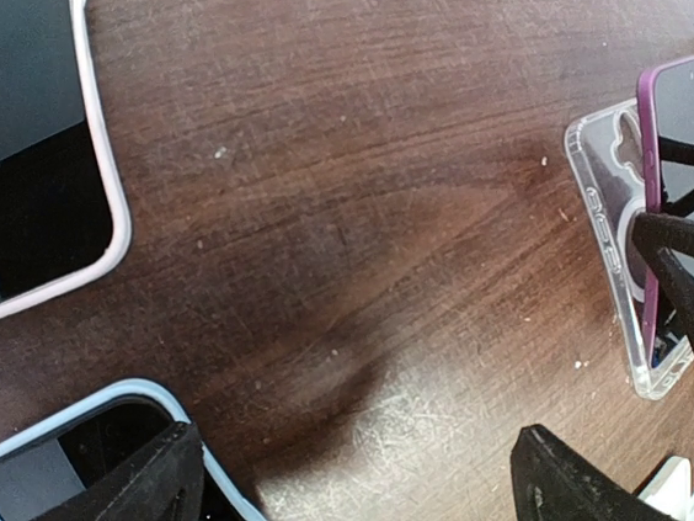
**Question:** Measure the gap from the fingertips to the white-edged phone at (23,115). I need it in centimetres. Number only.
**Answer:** 13.2

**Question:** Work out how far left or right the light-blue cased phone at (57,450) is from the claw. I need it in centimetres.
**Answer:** 8.6 to the left

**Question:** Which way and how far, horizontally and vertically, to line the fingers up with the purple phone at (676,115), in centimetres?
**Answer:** 13.9 to the right / 7.9 up

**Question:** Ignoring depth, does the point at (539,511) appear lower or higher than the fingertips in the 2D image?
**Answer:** lower

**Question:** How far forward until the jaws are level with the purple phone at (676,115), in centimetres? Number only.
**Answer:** 8.7

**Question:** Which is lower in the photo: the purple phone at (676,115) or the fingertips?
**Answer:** the fingertips

